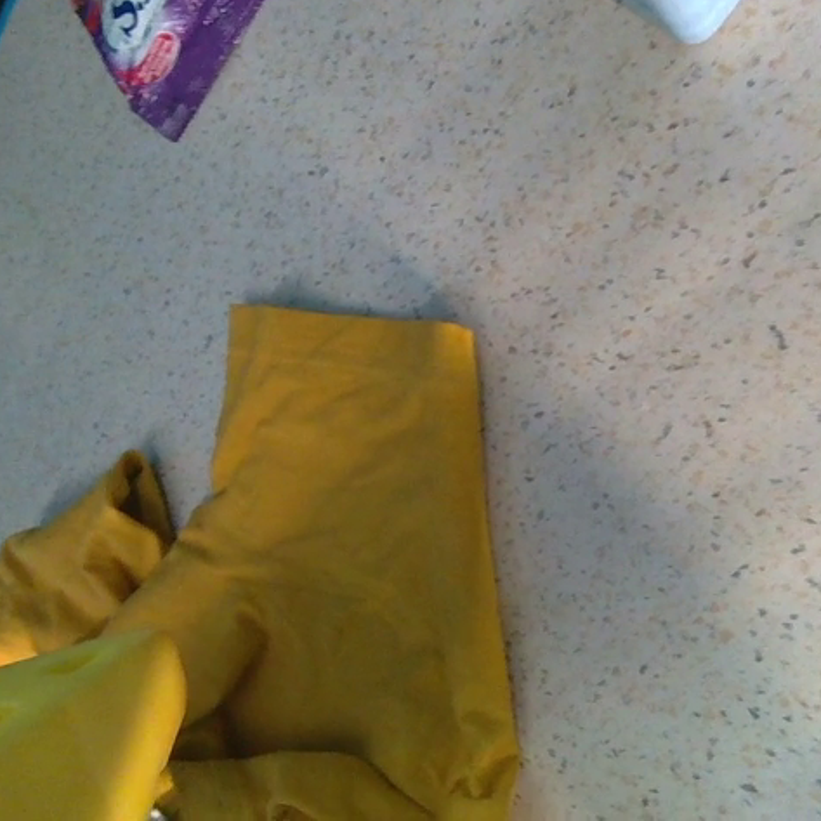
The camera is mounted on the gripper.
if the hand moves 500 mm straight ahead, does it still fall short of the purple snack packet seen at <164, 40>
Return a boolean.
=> false
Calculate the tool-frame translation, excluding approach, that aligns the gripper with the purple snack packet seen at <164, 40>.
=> left by 15.8 cm, up by 8.8 cm
